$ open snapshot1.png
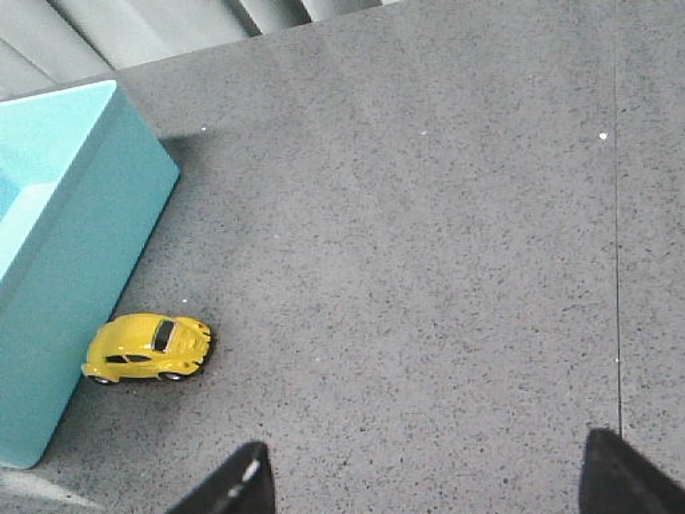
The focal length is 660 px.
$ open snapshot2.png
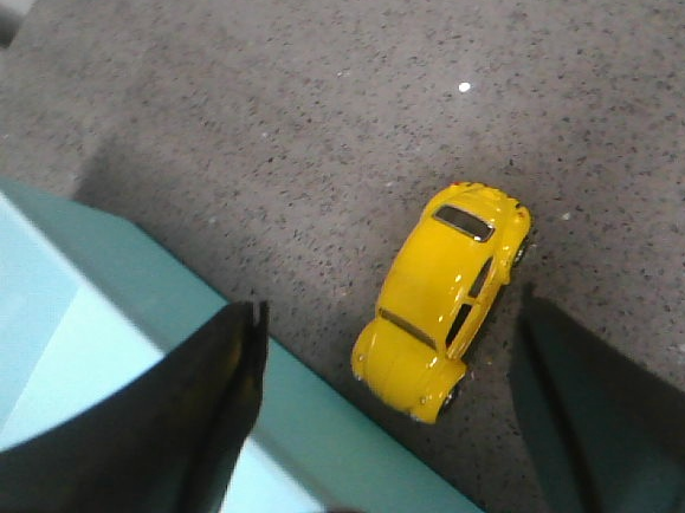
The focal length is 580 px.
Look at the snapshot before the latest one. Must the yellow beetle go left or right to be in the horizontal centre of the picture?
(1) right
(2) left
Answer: 1
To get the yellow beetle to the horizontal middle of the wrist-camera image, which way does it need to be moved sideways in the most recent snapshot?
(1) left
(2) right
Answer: 1
